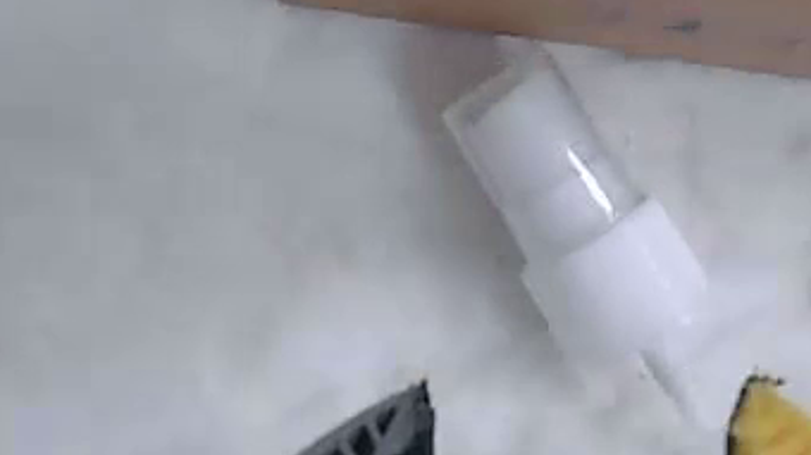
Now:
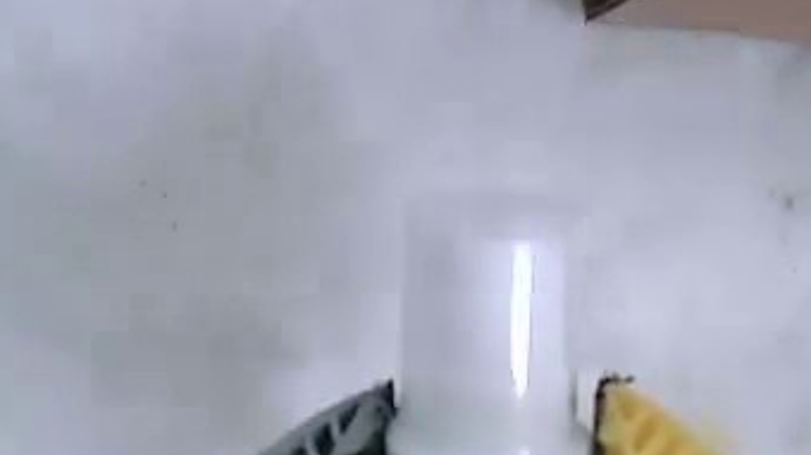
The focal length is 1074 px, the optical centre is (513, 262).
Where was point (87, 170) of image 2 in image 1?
out of view
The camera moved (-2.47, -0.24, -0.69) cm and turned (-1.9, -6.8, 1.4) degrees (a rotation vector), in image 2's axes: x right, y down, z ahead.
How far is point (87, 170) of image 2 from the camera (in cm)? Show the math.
Match in image 1: out of view, so can't triangulate
Depth ≈ 17.0 cm
